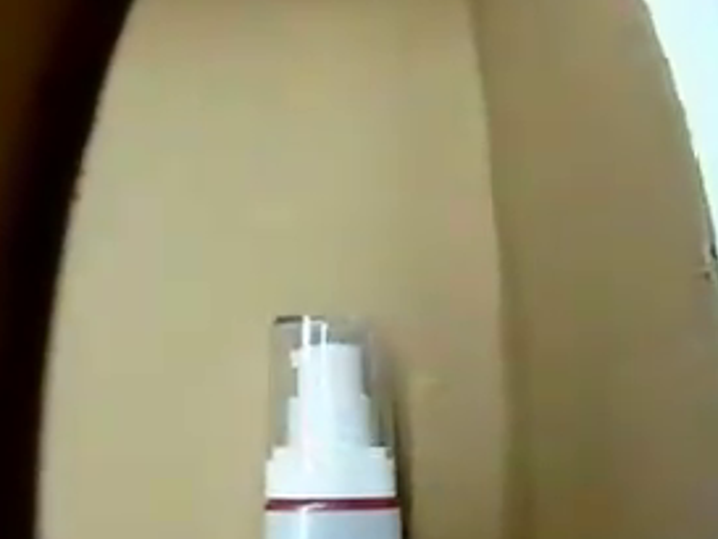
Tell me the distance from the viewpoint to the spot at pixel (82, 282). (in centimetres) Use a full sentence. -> In this image, the depth of the spot at pixel (82, 282) is roughly 14.6 centimetres.
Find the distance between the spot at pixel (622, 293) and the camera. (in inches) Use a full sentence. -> The camera is separated from the spot at pixel (622, 293) by 3.3 inches.
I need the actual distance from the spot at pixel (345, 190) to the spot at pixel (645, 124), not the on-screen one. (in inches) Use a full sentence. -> Between the spot at pixel (345, 190) and the spot at pixel (645, 124), the distance is 3.8 inches.
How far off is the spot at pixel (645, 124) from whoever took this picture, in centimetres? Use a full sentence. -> The camera is separated from the spot at pixel (645, 124) by 7.8 centimetres.
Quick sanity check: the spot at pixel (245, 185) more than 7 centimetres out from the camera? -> Yes.
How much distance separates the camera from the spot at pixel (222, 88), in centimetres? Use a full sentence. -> The depth of the spot at pixel (222, 88) is 17.0 centimetres.
